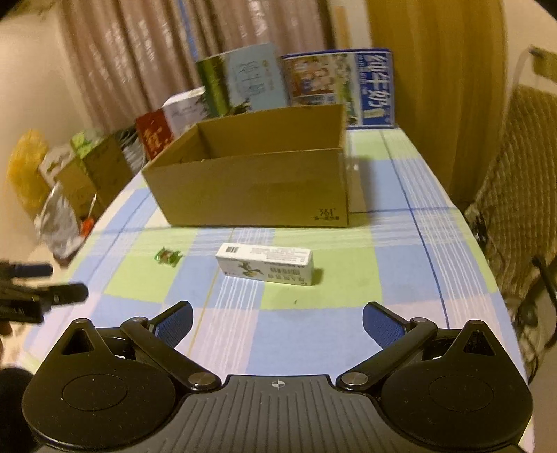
> Between the white carton seen at (281,265) and the cardboard box seen at (269,167), which is wider in real life?
The cardboard box
> Ignoring horizontal offset, is the white carton seen at (281,265) down or up from the cardboard box seen at (269,167) in the frame?
Down
